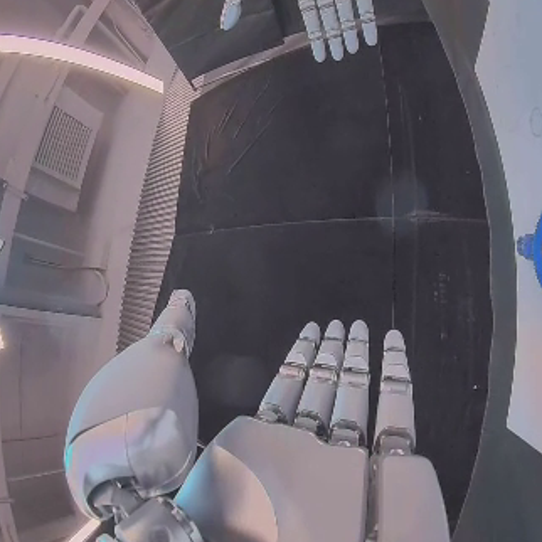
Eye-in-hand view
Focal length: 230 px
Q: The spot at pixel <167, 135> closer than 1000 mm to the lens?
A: no
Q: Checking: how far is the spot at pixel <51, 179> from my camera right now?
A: roughly 1167 mm
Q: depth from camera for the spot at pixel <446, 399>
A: roughly 544 mm
